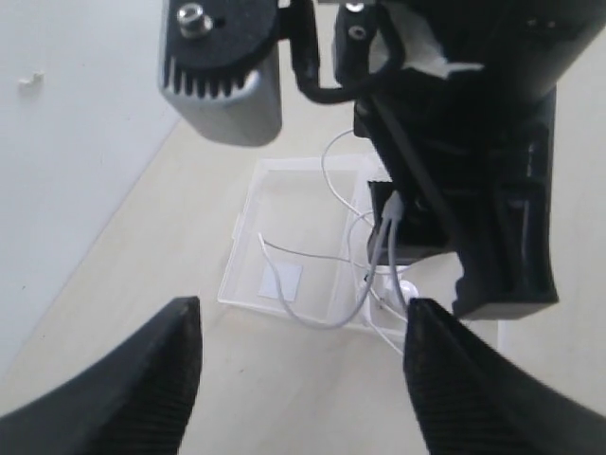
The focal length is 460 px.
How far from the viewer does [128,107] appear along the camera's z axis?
41.3cm

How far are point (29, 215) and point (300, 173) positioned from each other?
23.4 centimetres

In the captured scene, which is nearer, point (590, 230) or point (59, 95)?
point (590, 230)

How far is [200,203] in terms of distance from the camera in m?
0.401

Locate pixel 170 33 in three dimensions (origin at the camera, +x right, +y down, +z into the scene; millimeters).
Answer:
(-27, -35, 96)

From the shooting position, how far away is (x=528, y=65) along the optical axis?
0.378 ft

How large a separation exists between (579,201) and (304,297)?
16.7 centimetres

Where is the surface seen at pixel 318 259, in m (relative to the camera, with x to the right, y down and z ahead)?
(0.012, 0.035, 0.312)

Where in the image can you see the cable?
(315, 324)

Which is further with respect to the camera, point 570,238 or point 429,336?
point 570,238

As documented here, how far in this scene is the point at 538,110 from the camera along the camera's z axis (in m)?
0.137

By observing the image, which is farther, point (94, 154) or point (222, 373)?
point (94, 154)

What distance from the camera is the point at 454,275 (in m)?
0.260

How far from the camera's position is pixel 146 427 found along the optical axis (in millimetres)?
83

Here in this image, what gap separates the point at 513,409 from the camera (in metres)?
0.070

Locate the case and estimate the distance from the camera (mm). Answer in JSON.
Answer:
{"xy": [285, 203], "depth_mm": 347}

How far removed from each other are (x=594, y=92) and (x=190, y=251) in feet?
0.980

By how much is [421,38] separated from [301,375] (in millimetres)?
229

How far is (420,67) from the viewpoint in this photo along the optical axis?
0.377 feet
